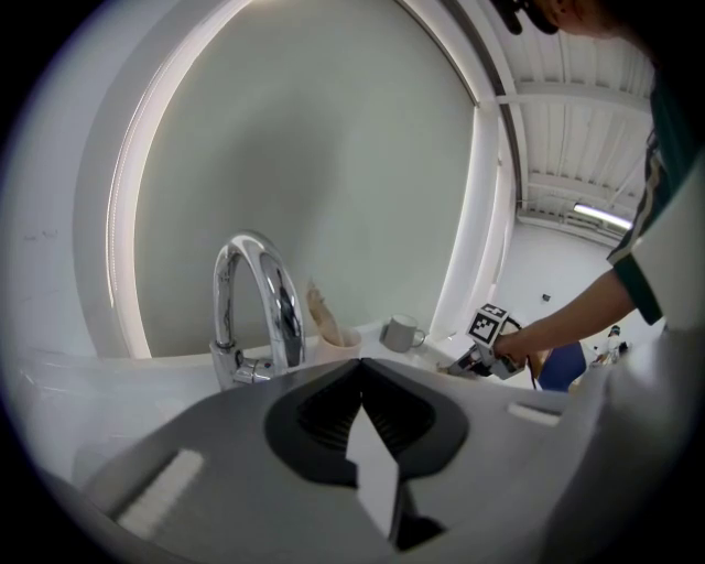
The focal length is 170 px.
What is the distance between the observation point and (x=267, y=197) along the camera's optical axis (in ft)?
1.086

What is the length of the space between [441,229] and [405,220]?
37.7 cm

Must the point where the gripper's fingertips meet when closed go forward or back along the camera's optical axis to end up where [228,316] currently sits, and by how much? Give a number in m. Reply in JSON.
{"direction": "forward", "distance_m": 0.058}

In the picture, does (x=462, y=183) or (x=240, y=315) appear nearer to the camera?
(x=240, y=315)

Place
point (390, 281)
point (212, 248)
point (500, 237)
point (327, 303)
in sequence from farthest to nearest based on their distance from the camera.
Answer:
point (500, 237) → point (390, 281) → point (327, 303) → point (212, 248)

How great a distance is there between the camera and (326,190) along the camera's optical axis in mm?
412

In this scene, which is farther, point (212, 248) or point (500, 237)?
point (500, 237)

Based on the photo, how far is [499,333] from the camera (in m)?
0.267

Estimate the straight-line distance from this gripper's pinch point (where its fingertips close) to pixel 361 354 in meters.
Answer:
0.328

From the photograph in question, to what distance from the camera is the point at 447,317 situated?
1155 mm

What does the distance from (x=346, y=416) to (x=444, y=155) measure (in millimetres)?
1126

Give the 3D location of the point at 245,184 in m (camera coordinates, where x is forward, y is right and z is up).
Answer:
(0.293, -0.236, 0.209)

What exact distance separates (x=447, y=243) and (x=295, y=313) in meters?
1.143

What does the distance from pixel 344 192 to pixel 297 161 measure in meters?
0.154

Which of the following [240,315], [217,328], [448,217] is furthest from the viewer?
[448,217]

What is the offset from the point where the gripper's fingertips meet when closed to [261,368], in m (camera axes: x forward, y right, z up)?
(0.083, -0.134, -0.066)

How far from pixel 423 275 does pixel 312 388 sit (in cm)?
90.8

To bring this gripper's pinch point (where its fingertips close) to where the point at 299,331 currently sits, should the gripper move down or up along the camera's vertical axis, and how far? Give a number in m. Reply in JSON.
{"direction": "up", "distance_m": 0.021}

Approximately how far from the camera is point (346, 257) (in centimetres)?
51.7

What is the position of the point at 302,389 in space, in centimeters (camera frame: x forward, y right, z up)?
(6.6, -2.4, -5.0)

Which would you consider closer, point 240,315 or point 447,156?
point 240,315

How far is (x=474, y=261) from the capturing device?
1033 mm

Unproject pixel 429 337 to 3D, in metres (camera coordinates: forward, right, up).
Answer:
(1.217, 0.595, -0.454)

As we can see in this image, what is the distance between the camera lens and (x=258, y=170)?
298 mm

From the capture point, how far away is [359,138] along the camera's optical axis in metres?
0.417

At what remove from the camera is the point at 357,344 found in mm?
292

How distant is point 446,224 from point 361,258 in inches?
27.70
